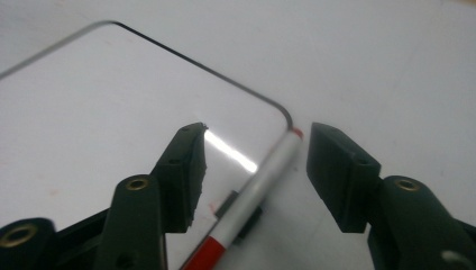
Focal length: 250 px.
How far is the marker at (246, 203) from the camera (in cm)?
12.5
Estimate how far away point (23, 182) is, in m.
0.14
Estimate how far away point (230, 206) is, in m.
0.12
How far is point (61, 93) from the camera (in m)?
0.17
